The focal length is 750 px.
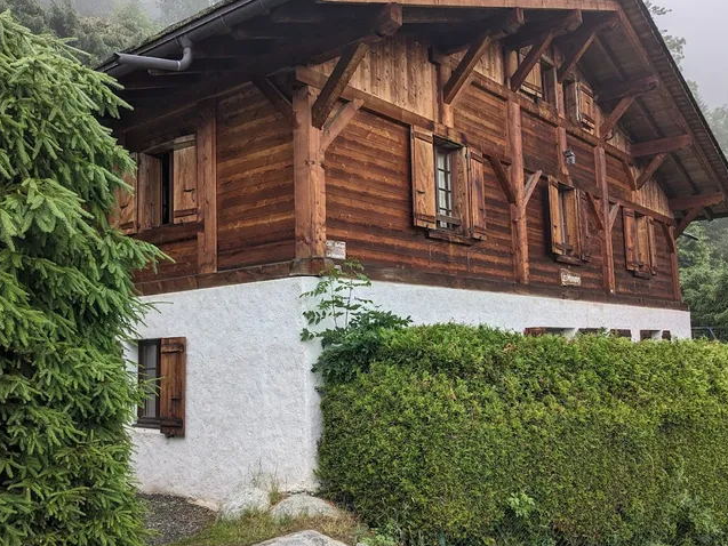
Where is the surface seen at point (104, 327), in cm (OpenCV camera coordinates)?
(-182, 38, 522)

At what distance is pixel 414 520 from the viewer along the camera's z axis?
6199 mm

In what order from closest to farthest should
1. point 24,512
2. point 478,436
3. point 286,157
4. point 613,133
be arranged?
1. point 24,512
2. point 478,436
3. point 286,157
4. point 613,133

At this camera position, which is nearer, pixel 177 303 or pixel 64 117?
pixel 64 117

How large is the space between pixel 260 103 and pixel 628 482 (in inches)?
214

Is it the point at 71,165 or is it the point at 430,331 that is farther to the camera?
the point at 430,331

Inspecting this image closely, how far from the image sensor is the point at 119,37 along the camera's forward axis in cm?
2692

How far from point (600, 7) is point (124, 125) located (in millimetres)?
7348

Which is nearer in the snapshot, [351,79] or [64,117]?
[64,117]

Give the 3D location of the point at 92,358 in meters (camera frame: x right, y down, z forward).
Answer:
(-1.80, 0.56, 4.93)

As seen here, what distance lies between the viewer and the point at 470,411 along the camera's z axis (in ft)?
20.8

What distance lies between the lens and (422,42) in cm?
964

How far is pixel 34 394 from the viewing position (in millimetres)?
4626

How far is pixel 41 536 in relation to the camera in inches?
179

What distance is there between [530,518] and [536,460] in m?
0.49

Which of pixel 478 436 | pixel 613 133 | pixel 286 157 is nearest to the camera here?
pixel 478 436

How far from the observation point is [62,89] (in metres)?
4.74

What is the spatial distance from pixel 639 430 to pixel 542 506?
54.7 inches

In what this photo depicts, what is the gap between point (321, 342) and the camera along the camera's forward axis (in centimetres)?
753

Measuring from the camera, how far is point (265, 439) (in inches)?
300

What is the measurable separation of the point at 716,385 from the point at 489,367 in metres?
3.15

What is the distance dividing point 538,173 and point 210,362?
624 centimetres

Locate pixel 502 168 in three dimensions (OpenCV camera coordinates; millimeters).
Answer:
(2027, -1535, 10908)
